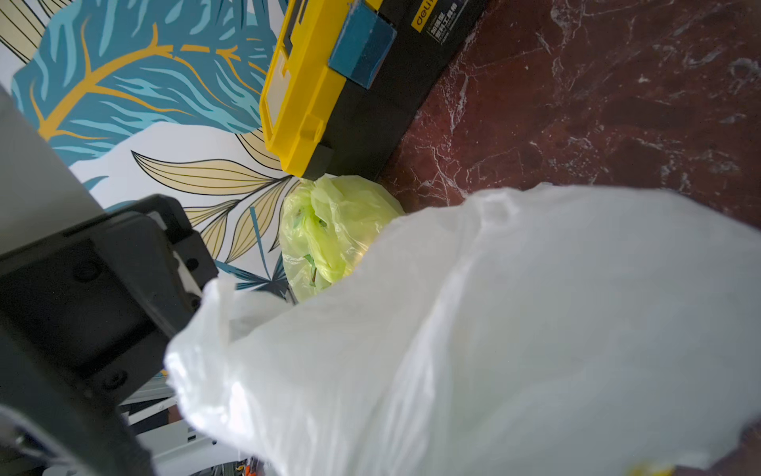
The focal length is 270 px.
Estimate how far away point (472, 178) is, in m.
0.32
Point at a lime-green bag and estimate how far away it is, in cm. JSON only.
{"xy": [337, 212], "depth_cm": 32.7}
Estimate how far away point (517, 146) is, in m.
0.28
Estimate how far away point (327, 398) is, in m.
0.08
